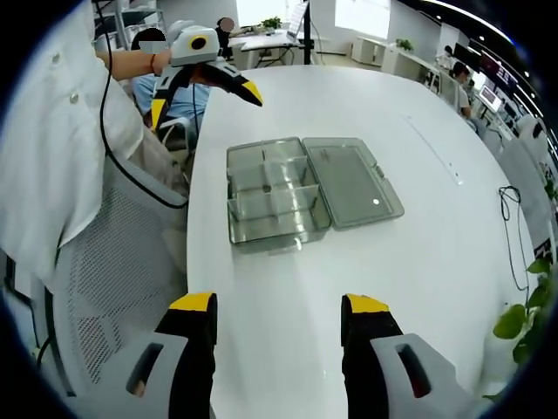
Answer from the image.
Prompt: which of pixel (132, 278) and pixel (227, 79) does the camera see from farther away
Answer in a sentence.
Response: The farther one is pixel (227, 79).

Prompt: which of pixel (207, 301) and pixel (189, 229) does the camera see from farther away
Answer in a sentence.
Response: The farther one is pixel (189, 229).

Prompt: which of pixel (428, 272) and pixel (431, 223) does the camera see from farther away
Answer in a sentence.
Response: The farther one is pixel (431, 223).

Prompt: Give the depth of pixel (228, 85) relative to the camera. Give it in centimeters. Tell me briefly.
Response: Estimated at 22.4 cm.

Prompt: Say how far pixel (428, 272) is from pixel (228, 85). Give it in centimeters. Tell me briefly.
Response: Roughly 41.5 cm.

